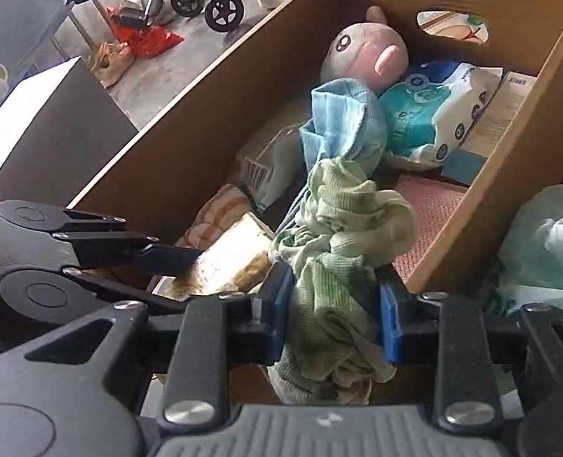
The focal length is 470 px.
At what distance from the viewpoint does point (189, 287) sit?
0.286 metres

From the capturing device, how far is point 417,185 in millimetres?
374

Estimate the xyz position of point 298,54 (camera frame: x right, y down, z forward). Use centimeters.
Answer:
(1.6, -17.7, 46.7)

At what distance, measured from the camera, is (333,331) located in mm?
122

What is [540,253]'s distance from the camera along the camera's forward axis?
23.1 cm

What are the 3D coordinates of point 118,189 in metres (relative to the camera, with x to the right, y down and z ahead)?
(-0.142, -0.030, 0.398)

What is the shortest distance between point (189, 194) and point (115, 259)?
186mm

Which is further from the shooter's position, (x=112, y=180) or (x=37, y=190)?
(x=37, y=190)

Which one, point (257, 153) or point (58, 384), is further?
point (257, 153)

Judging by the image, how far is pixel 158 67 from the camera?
1.837 meters

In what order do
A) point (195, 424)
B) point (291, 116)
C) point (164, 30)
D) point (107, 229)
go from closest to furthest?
1. point (195, 424)
2. point (107, 229)
3. point (291, 116)
4. point (164, 30)

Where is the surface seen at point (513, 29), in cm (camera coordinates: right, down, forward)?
(20.3, -17.1, 35.9)

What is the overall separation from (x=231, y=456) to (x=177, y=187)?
396 mm

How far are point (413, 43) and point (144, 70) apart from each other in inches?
65.77

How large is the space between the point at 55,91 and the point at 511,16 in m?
1.171

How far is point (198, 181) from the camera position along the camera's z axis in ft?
1.464

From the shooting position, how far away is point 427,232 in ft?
1.121

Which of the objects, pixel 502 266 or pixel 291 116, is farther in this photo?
pixel 291 116

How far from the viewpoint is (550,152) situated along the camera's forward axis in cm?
29.2

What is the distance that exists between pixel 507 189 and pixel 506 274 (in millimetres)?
51

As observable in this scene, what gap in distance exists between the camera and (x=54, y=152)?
1165mm

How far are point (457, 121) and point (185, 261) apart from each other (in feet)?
0.790

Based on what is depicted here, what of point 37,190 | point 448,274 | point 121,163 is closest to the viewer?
point 448,274
